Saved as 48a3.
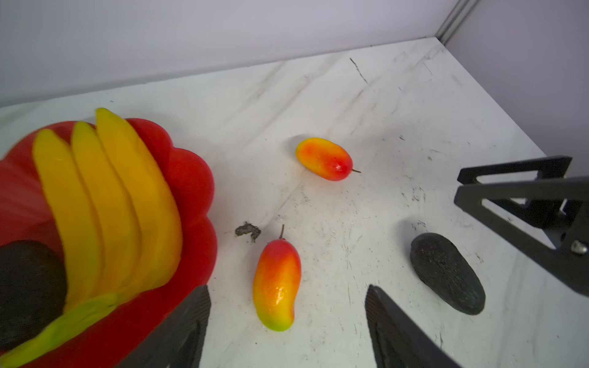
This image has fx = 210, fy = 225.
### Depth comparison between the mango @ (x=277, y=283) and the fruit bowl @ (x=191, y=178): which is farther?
the fruit bowl

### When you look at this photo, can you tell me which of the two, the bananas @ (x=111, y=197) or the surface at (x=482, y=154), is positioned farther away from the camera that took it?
the surface at (x=482, y=154)

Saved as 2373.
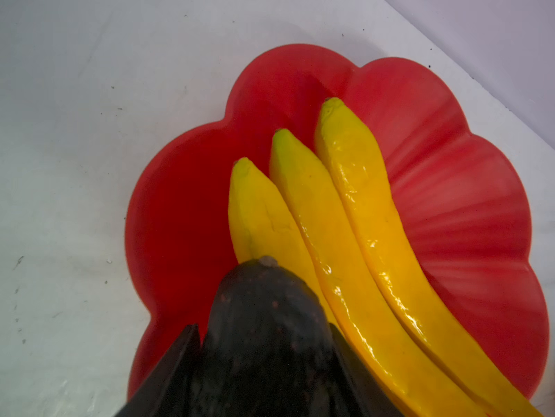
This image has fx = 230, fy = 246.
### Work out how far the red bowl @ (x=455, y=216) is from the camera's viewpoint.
7.2 in

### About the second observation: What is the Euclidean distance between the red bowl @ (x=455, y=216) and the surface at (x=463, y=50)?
7.6 in

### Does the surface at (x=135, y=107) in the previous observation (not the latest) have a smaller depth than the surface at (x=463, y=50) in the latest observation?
no

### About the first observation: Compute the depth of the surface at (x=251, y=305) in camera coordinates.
9.1 in

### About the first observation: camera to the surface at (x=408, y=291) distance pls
10.3 in

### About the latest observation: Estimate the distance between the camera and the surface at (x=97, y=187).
5.3 in

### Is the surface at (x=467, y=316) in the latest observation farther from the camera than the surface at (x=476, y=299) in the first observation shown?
no

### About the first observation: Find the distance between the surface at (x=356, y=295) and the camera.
9.9 in

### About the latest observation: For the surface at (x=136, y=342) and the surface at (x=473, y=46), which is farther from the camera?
the surface at (x=473, y=46)

